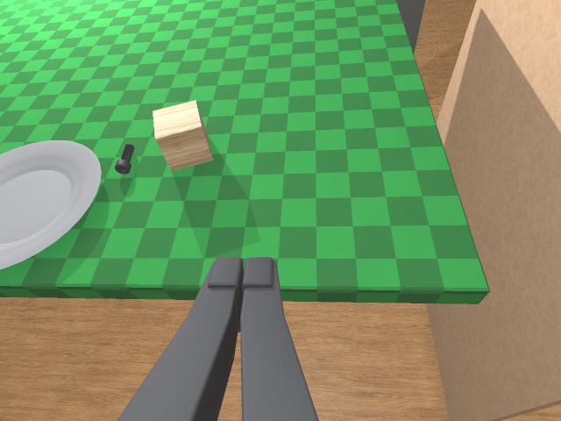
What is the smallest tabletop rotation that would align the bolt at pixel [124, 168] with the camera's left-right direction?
89°
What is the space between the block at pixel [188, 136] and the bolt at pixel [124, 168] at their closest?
37 mm
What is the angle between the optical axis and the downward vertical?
37°
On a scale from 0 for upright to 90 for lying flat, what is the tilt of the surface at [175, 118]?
90°
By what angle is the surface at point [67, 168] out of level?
25°
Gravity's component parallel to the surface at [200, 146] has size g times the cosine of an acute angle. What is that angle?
0°
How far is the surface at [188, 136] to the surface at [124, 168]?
89 mm
